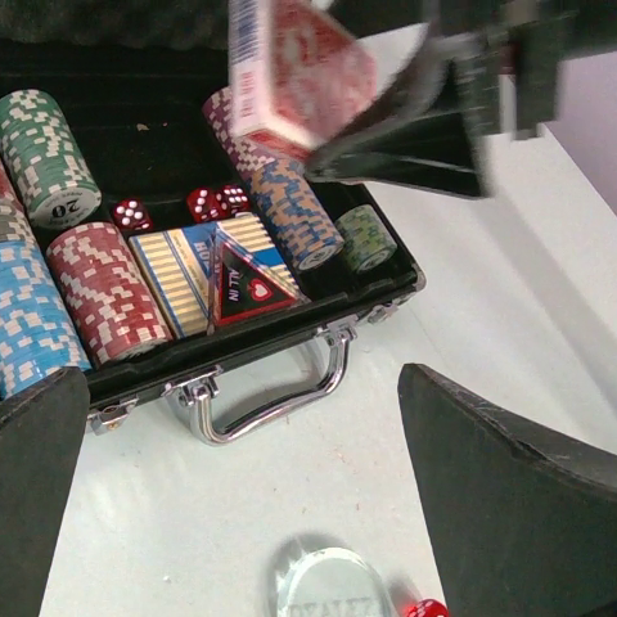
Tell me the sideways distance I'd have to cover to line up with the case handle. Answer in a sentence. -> It's 0.020 meters left.
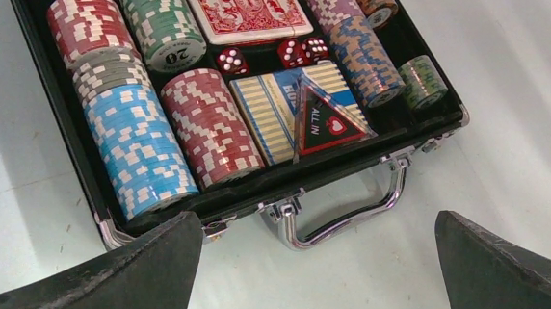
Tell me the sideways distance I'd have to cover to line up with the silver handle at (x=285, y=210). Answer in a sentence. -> It's 0.019 meters left.
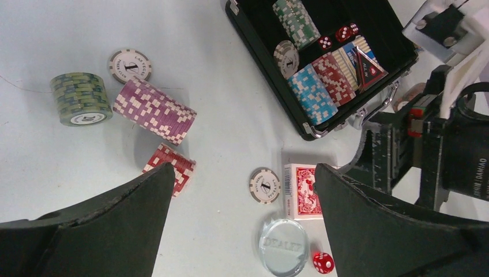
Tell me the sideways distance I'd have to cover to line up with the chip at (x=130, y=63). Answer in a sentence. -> It's 0.118 meters left.
